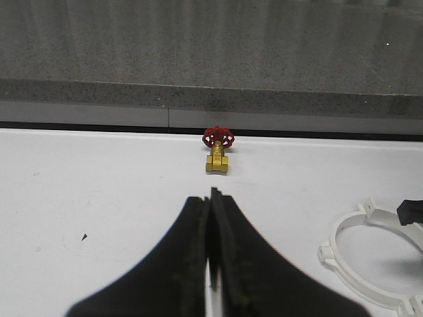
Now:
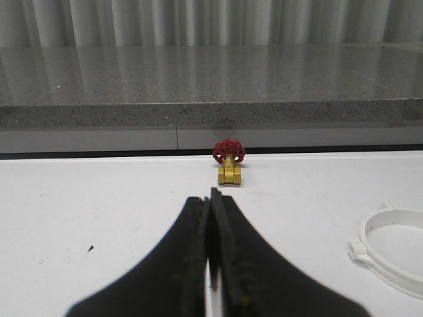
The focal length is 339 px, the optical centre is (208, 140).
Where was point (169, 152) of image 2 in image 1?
[160, 129]
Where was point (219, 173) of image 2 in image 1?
[208, 162]
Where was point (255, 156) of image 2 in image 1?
[244, 138]
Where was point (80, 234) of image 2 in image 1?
[74, 220]
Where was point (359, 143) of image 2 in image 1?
[345, 131]
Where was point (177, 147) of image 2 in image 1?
[168, 124]
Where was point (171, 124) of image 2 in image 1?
[163, 105]
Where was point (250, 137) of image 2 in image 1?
[241, 120]
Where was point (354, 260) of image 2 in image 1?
[322, 262]
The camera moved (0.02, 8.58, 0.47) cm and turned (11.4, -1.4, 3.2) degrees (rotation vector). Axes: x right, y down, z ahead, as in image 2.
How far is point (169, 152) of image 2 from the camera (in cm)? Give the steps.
In image 1: (160, 129)
Lens distortion: small
Corrected for the turn = (160, 129) rotated by (-11.4, 1.4, -3.2) degrees = (169, 199)
Parallax in y = 199 - 152 = 47 px
Pixels from centre = 199 - 140 = 59 px
Depth = (focal length * move down - pixels from centre * move ahead) / parallax = (339 * 8.58 - 59 * 0.47) / 47 = (2908.62 - 27.73) / 47 = 2880.89 / 47 = 61.3 cm
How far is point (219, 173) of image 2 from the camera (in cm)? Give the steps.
In image 1: (208, 162)
Lens distortion: small
Corrected for the turn = (208, 162) rotated by (-11.4, 1.4, -3.2) degrees = (220, 231)
Parallax in y = 231 - 173 = 58 px
Pixels from centre = 231 - 140 = 91 px
Depth = (focal length * move down - pixels from centre * move ahead) / parallax = (339 * 8.58 - 91 * 0.47) / 58 = (2908.62 - 42.77) / 58 = 2865.85 / 58 = 49.4 cm
